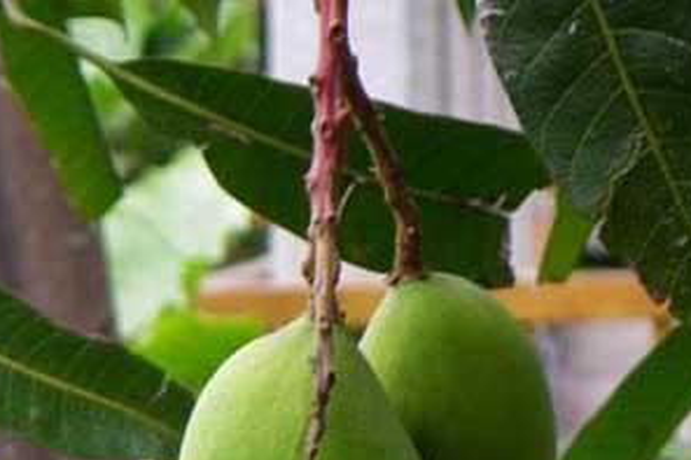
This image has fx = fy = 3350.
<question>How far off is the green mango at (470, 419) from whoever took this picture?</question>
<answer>965 millimeters</answer>
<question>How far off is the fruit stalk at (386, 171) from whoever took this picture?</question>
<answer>971 millimeters</answer>
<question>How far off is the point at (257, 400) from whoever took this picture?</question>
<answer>899 millimeters</answer>
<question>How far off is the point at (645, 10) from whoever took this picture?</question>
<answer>992 millimeters</answer>
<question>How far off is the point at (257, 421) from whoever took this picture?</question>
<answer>895 millimeters</answer>
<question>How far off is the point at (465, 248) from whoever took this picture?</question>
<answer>1178 millimeters</answer>
